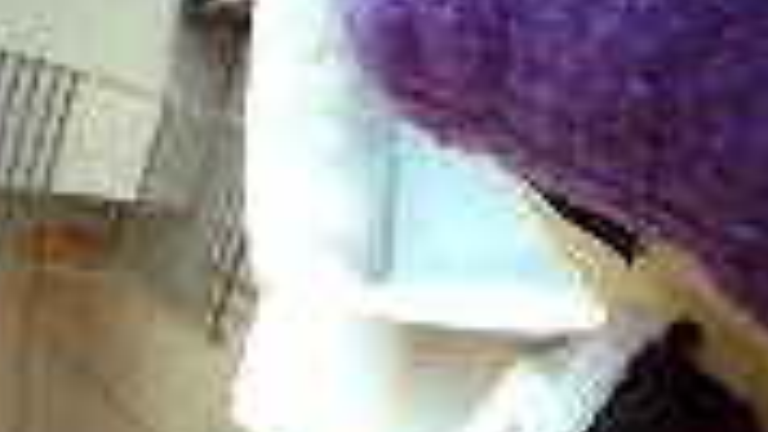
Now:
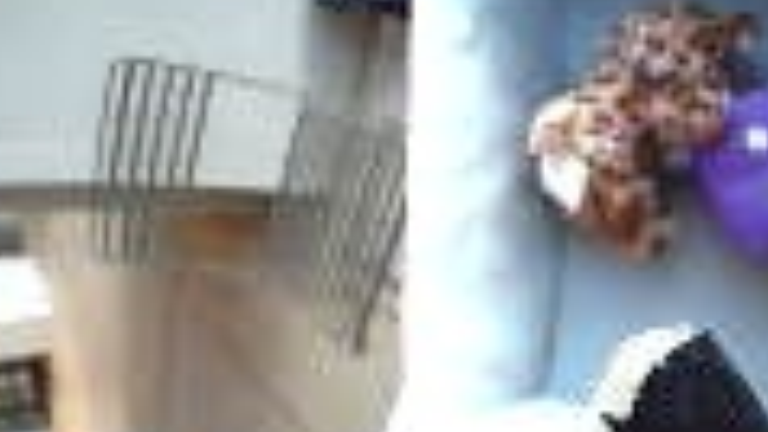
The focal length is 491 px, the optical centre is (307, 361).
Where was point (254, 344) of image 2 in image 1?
[113, 367]
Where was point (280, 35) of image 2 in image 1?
[149, 41]
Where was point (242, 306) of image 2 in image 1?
[97, 328]
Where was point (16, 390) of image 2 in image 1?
out of view
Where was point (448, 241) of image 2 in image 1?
[289, 115]
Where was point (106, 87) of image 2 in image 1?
out of view
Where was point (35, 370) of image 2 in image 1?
out of view
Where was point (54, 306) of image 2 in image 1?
out of view
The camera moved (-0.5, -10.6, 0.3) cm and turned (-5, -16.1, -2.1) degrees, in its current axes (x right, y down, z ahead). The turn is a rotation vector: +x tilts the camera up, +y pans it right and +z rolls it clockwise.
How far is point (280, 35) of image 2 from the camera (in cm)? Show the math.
In image 1: (149, 41)
Lens distortion: too large to triangulate
Depth by eye: about 121.0 cm
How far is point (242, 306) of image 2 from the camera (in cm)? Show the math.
In image 1: (97, 328)
Lens distortion: too large to triangulate
Depth by eye: about 221.8 cm
